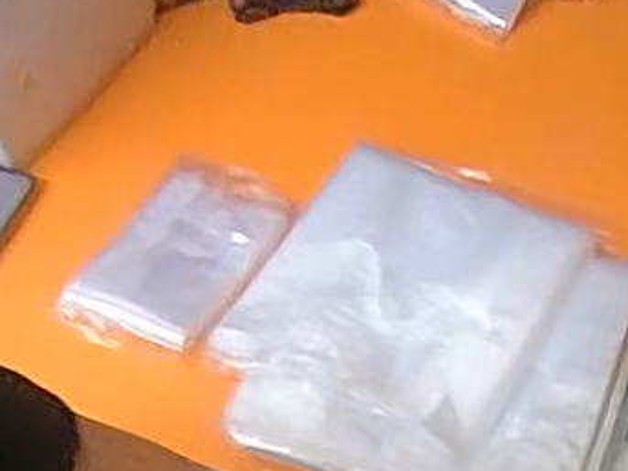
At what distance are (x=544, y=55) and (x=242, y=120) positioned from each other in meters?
0.281

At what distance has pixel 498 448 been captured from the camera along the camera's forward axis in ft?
2.261

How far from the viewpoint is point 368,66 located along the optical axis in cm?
98.5

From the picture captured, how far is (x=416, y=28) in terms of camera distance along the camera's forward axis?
976 millimetres

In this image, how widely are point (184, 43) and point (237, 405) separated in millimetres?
405

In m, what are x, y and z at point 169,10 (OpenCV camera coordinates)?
(-0.126, -0.199, 1.008)

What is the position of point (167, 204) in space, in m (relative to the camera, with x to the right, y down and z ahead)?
(-0.112, -0.023, 0.857)

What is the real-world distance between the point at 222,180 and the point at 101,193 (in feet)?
0.651

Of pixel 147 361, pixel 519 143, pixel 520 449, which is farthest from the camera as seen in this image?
pixel 519 143

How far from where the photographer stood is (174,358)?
761 mm

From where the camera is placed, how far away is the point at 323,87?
39.17 inches

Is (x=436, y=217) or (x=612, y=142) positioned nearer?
(x=436, y=217)

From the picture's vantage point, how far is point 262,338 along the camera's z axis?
2.444 ft

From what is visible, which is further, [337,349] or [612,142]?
[612,142]

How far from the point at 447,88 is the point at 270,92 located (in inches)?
6.40

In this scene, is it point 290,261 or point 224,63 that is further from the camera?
point 224,63

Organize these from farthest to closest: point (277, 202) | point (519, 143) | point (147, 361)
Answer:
point (519, 143) → point (277, 202) → point (147, 361)

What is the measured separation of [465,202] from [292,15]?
28.0 centimetres

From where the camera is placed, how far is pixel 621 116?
3.056ft

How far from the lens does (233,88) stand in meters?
1.014

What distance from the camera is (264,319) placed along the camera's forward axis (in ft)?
2.474

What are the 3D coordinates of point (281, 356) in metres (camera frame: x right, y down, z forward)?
(-0.022, 0.082, 0.731)

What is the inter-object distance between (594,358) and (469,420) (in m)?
0.098
